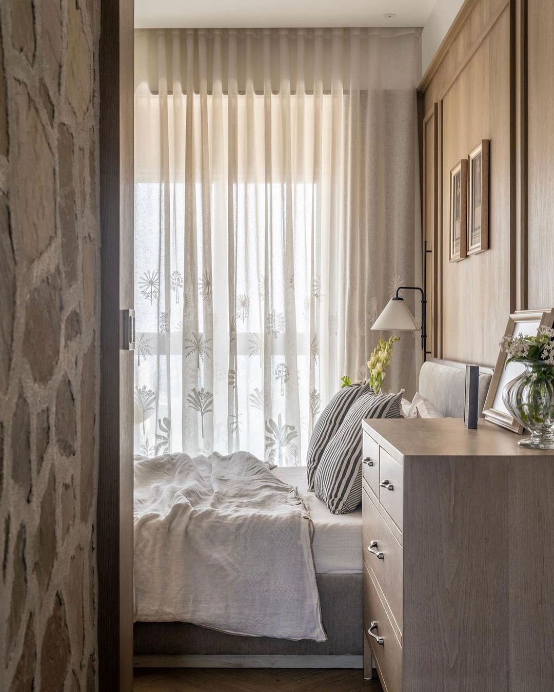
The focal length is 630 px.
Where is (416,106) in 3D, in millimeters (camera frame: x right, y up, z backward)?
(880, 1516, -4012)

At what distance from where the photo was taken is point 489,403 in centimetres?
203

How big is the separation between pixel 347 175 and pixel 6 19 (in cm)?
338

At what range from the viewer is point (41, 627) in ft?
3.15

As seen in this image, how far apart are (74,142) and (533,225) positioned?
1.62 metres

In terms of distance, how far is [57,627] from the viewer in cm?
104

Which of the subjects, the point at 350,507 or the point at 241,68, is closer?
the point at 350,507

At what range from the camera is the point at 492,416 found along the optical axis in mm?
1937

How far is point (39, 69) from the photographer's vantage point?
0.96 metres

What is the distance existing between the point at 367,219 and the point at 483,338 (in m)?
1.50

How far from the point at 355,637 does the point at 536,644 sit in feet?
3.03

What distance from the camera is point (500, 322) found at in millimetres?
2529

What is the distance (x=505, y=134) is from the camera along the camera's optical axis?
242 cm

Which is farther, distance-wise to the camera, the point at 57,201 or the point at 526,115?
the point at 526,115

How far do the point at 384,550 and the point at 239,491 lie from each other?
1.03 meters

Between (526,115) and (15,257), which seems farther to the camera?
(526,115)

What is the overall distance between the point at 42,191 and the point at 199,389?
310 cm

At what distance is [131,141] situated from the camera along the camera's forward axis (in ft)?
4.98

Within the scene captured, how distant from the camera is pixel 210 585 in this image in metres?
2.14

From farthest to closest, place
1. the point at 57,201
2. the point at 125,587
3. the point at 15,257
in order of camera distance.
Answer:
the point at 125,587 > the point at 57,201 > the point at 15,257

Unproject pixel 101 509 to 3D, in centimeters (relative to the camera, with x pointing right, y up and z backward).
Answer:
(-37, -34, -133)

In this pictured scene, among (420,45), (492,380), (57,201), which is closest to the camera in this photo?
(57,201)

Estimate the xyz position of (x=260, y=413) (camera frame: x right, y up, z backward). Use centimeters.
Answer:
(-11, -43, -408)
